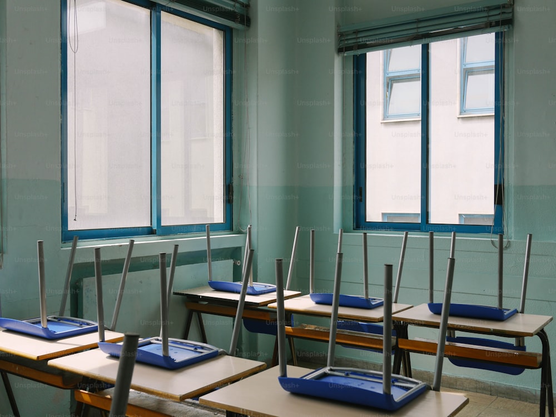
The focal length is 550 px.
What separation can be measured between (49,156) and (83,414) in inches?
51.8

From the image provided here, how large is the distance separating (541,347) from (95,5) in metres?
3.42

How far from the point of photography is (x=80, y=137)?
122 inches

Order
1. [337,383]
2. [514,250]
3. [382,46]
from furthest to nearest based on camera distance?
[382,46]
[514,250]
[337,383]

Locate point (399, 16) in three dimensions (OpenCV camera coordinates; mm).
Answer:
(901, -1426, 4059)

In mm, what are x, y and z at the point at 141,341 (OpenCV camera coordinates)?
(-502, 490, 2012)

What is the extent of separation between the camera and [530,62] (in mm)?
3523

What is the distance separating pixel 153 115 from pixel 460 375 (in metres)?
2.69

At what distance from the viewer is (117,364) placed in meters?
1.87

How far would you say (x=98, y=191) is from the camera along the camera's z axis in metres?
3.20

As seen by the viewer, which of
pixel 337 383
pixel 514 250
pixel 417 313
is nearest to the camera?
pixel 337 383

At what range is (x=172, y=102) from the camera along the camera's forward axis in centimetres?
370

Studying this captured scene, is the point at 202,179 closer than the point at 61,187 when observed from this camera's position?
No

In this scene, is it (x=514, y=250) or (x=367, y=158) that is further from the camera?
(x=367, y=158)

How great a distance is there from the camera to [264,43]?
4160mm

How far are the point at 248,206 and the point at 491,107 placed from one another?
73.6 inches

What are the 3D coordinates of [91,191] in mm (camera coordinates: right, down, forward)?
(-1075, -96, 3154)

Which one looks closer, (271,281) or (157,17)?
(157,17)

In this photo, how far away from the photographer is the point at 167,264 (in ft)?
11.1

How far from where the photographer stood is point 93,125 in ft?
10.4

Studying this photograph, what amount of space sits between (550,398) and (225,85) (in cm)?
293

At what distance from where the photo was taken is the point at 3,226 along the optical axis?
2594mm

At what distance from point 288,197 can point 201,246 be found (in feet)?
3.34
